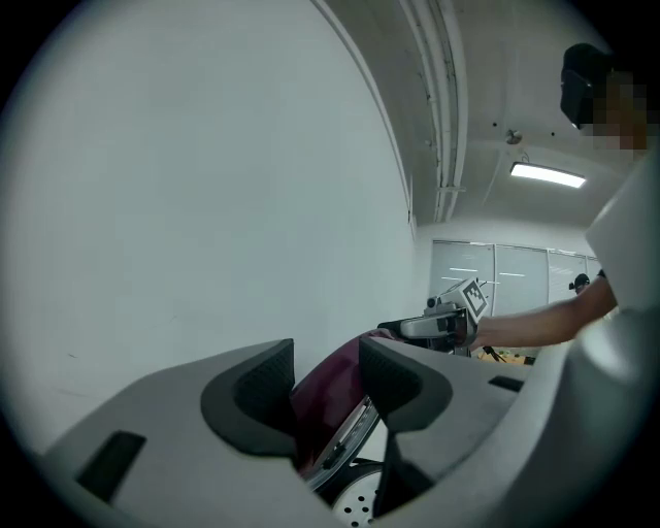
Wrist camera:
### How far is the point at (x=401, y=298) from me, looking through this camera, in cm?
141.8cm, roughly.

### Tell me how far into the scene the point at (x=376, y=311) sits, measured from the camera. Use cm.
It's 68.7cm away.

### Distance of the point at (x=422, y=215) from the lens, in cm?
I'd estimate 246.2cm.

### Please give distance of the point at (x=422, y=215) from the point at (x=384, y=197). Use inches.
I get 93.3in.

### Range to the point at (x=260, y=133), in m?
Around 0.164m.

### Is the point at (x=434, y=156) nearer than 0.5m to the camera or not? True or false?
False

